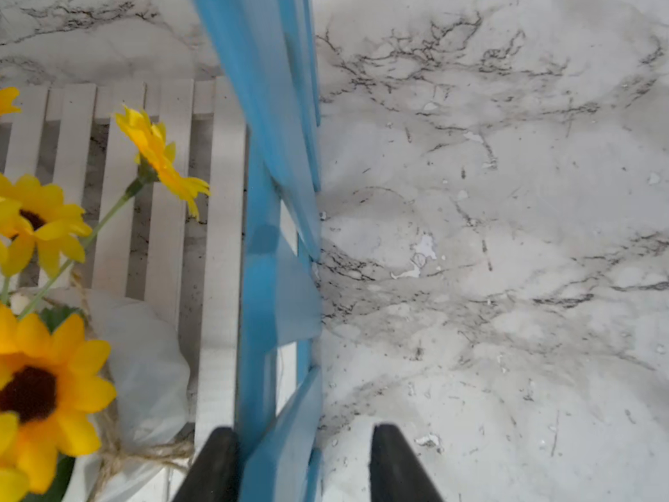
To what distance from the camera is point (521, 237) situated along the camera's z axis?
0.246 meters

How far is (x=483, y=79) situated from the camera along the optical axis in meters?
0.260

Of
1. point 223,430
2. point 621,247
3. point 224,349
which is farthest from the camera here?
point 621,247

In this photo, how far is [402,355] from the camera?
0.778 feet

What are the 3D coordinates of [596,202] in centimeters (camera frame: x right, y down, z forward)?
(14.2, -2.6, 24.9)

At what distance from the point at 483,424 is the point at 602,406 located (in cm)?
5.8

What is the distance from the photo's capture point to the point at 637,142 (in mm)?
255

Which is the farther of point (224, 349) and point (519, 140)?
point (519, 140)

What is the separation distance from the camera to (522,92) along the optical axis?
0.259 meters

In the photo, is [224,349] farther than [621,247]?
No

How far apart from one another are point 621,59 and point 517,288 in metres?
0.144

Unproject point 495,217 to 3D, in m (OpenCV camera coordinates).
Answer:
(0.088, -0.019, 0.248)

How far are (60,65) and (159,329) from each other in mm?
189

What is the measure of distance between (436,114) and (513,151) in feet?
0.155

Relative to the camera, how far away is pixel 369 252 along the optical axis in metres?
0.245

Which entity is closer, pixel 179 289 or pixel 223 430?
pixel 223 430

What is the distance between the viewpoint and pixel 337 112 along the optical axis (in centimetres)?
25.8

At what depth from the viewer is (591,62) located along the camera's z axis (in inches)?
10.30

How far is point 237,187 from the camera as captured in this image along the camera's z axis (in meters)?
0.249

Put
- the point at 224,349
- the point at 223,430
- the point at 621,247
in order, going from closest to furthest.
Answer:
1. the point at 223,430
2. the point at 224,349
3. the point at 621,247

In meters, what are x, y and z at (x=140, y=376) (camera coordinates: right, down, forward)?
(-0.079, 0.047, 0.172)

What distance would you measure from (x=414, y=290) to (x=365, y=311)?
0.029 m

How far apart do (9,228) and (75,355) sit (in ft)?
0.117
